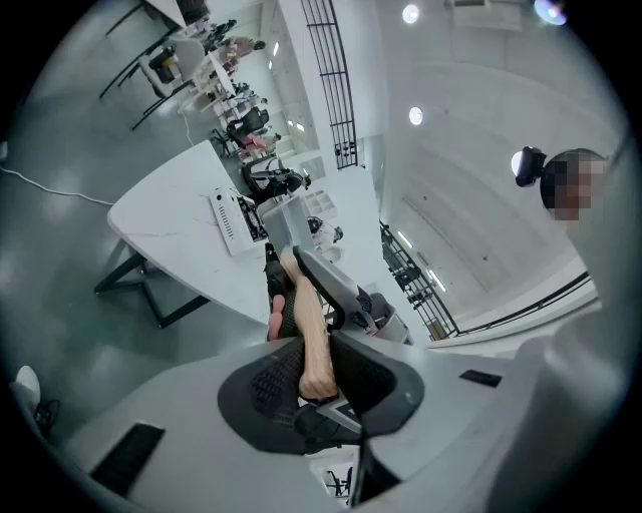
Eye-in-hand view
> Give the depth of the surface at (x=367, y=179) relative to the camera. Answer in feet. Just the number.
13.4
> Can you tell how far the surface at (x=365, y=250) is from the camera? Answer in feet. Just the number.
10.0
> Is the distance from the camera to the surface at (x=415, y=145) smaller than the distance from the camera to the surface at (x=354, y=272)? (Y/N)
N.
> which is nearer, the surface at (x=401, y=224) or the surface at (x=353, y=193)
surface at (x=353, y=193)
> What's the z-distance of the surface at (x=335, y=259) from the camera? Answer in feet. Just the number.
9.6
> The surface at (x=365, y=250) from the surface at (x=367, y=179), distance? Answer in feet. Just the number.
8.0
